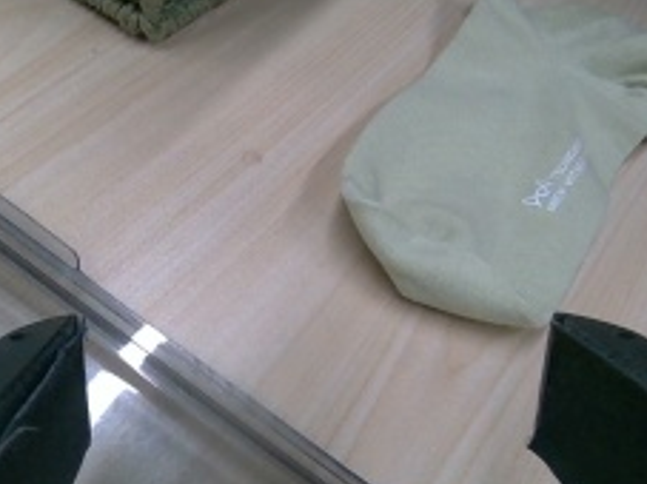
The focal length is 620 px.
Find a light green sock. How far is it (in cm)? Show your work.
Location: (485, 158)
Endpoints: (417, 82), (605, 206)
Apparent span = sqrt((605 - 417)**2 + (206 - 82)**2) = 225 px
Physical span ~ 7.5 cm
Depth = focal length * physical span / apparent span = 620 * 7.5 / 225 = 20.7 cm
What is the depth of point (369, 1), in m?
0.236
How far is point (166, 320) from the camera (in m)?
0.149
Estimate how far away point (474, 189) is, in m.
0.194
